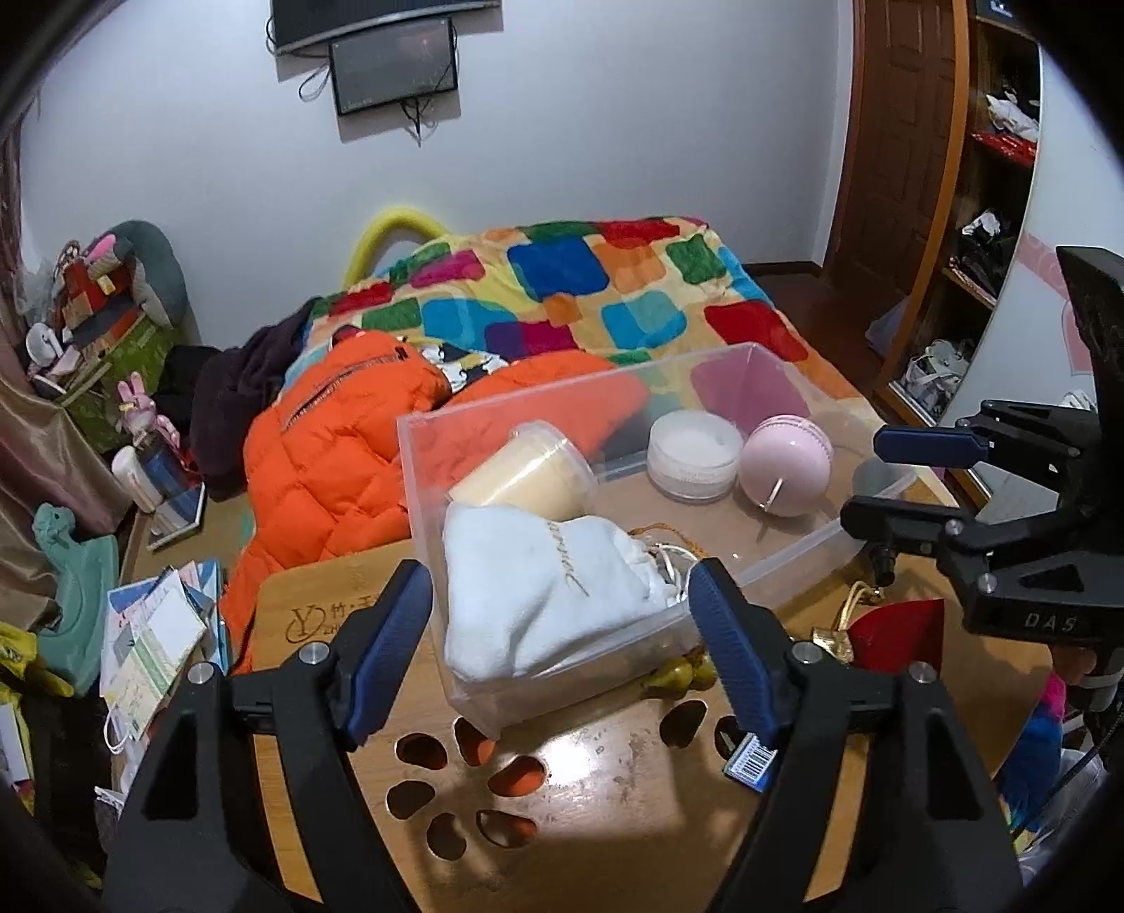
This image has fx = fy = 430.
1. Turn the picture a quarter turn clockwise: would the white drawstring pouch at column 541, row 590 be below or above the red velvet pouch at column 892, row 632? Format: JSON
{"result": "above"}
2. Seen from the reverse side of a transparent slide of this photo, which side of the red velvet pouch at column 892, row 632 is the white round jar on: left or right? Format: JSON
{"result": "right"}
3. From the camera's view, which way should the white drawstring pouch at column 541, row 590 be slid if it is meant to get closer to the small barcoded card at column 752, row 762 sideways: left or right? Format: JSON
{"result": "right"}
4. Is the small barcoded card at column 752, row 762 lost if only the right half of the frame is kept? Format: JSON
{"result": "no"}
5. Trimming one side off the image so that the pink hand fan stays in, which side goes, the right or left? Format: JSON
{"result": "left"}
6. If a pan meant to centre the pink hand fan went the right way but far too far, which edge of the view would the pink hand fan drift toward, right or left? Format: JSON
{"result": "left"}
